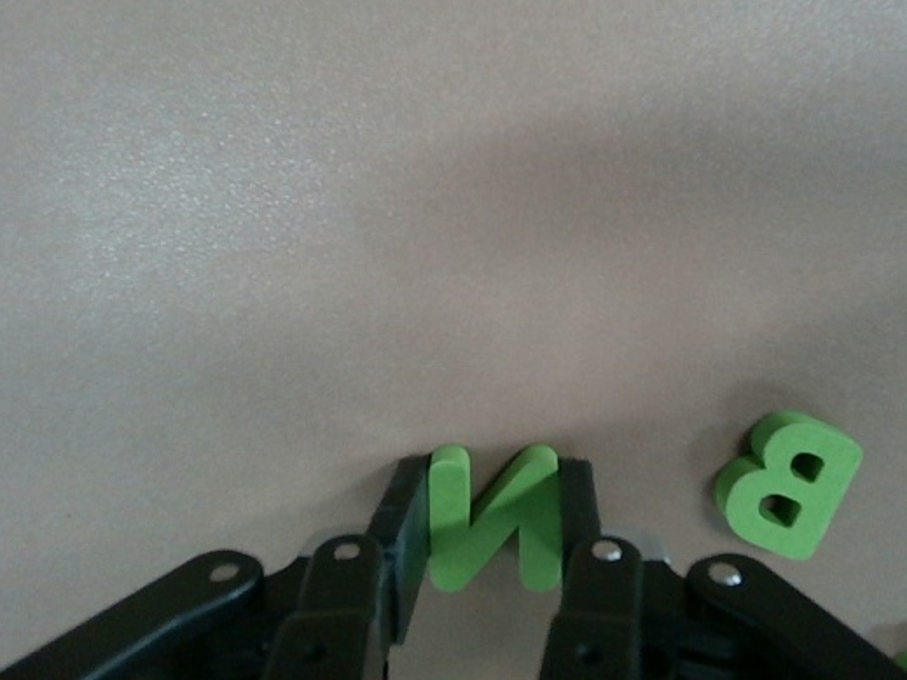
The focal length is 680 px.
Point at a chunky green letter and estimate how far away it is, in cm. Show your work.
Location: (780, 495)
Opposite edges: (753, 542), (814, 420)
Size in pixels = sqrt((814 - 753)**2 + (542 - 420)**2) = 136 px
Physical size ~ 3.2 cm
Depth = focal length * physical size / size in pixels = 680 * 3.2 / 136 = 16.0 cm
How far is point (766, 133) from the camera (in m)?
0.150
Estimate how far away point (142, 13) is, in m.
0.142
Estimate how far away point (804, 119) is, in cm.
15.0
